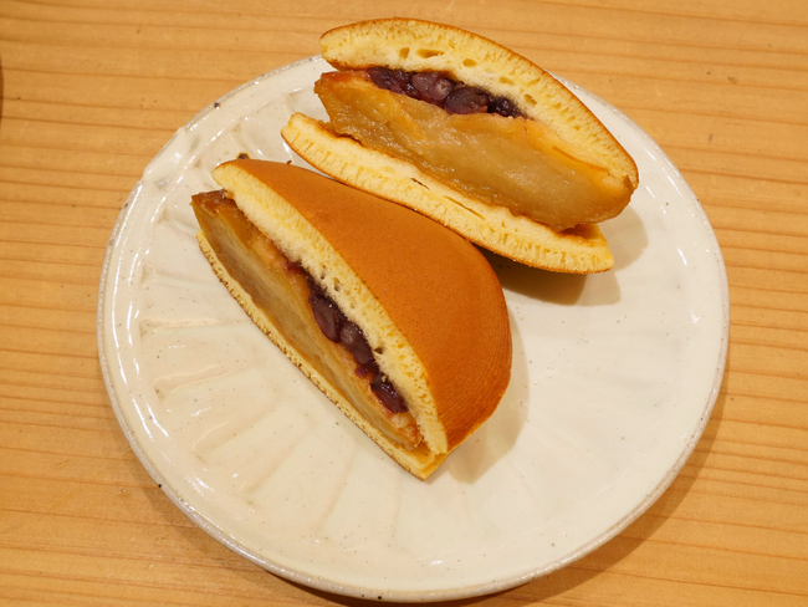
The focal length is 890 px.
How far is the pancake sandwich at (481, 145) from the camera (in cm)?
26.6
